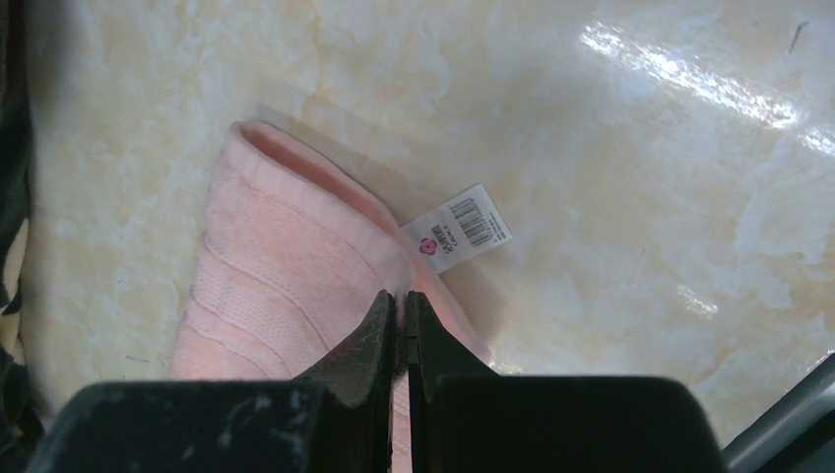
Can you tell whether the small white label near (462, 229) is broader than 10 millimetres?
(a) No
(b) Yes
(b)
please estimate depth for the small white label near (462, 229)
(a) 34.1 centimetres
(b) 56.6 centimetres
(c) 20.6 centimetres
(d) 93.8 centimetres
(c)
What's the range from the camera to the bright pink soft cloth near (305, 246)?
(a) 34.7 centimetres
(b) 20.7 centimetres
(b)
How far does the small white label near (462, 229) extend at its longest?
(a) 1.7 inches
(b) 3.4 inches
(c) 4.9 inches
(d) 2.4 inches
(a)
